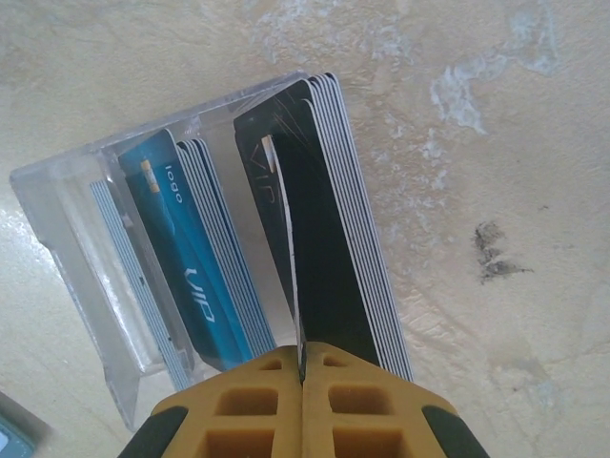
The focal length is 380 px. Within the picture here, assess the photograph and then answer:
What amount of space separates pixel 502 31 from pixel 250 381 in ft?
0.548

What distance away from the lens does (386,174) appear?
167mm

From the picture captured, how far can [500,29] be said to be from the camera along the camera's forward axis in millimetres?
155

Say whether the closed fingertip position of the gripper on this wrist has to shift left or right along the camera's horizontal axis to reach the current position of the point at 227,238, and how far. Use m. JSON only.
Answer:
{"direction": "left", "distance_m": 0.022}

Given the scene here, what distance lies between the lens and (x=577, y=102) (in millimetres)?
162

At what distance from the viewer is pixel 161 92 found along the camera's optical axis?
0.157 metres

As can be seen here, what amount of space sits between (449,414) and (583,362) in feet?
0.592

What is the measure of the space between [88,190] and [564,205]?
215 millimetres

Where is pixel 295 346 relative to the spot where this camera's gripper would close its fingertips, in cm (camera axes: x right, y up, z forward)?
(-0.2, 0.6, -0.5)

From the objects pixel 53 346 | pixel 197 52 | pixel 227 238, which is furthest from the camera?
pixel 53 346

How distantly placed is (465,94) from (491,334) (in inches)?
4.55

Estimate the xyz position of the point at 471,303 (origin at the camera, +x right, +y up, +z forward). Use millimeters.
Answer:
(82, -38, 182)

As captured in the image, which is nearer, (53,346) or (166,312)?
(166,312)

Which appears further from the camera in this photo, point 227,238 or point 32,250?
point 32,250

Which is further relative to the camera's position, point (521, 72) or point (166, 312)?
point (521, 72)

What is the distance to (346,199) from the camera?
89mm

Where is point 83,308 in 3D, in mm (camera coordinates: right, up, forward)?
(-100, -37, 170)

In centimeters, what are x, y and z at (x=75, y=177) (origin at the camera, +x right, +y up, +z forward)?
(-9.8, 2.1, 16.1)

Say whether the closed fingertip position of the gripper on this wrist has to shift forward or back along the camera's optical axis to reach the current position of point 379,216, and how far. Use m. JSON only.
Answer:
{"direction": "forward", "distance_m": 0.078}

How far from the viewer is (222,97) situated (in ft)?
0.508

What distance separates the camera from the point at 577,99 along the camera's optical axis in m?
0.162

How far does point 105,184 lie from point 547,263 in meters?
0.192

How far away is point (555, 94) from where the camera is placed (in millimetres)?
161

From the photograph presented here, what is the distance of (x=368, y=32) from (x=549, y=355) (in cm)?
17.9

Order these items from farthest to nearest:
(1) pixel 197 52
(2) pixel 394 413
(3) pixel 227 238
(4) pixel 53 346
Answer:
1. (4) pixel 53 346
2. (1) pixel 197 52
3. (3) pixel 227 238
4. (2) pixel 394 413

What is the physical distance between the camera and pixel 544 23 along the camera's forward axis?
155mm

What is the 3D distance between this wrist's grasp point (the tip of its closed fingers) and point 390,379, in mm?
27
